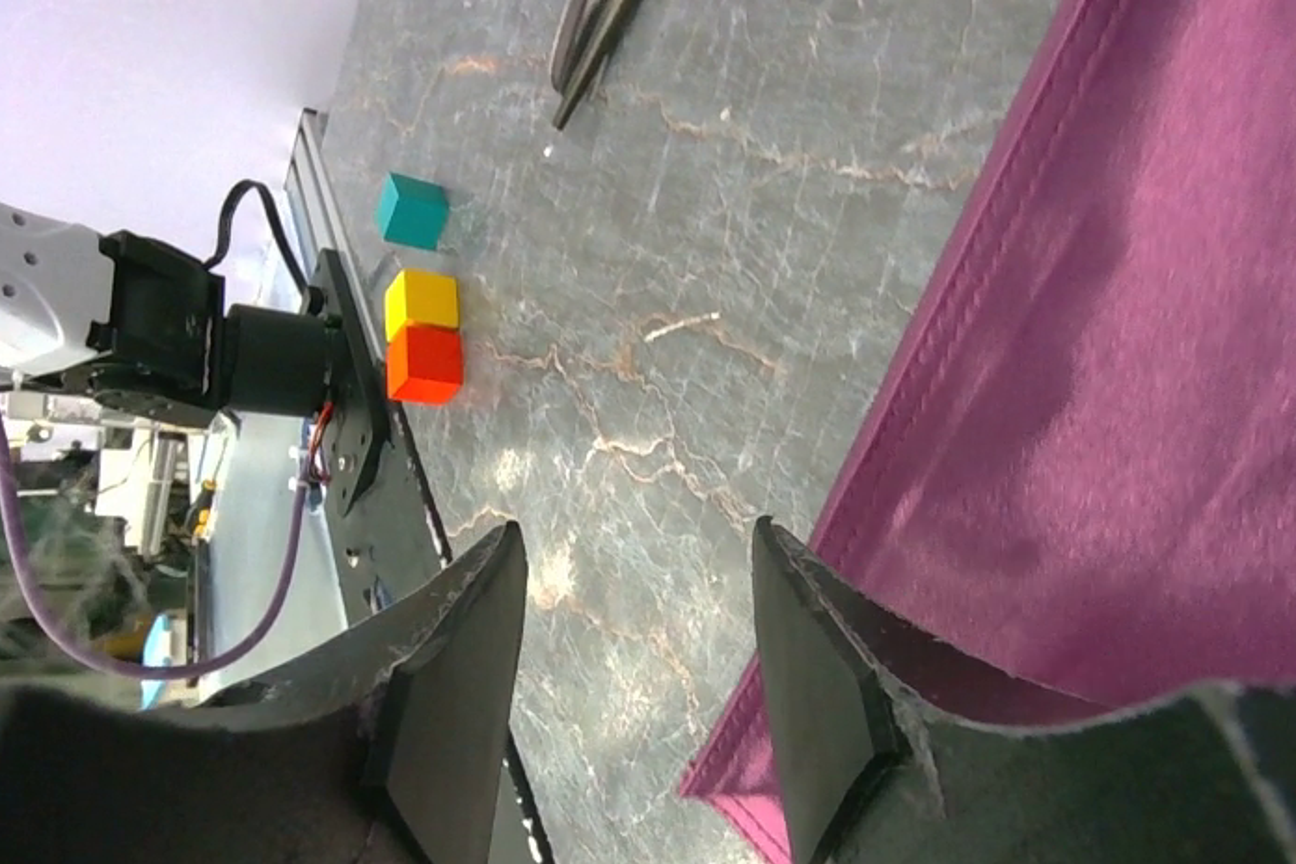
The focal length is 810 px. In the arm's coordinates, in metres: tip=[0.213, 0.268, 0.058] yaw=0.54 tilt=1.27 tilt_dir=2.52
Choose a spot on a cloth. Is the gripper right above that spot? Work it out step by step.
Cloth: at (1134, 501)
Where the gripper would land: (819, 550)
Gap right in the picture: about 0.067 m
Gap up in the picture: about 0.004 m
Picture right, in the arm's axes = (cos(yaw), sin(yaw)) = (cos(0.54), sin(0.54)) = (0.858, 0.514)
Picture up, in the arm's axes = (-sin(yaw), cos(yaw)) = (-0.514, 0.858)
Move = gap right * picture right + gap up * picture up = 0.067 * (0.858, 0.514) + 0.004 * (-0.514, 0.858) = (0.055, 0.038) m
New position = tip + move = (0.213, 0.268) + (0.055, 0.038) = (0.268, 0.306) m
Distance to move = sqrt(0.055^2 + 0.038^2) = 0.067 m
Lined up (within 0.02 m)? 0.067 >= 0.02, so no
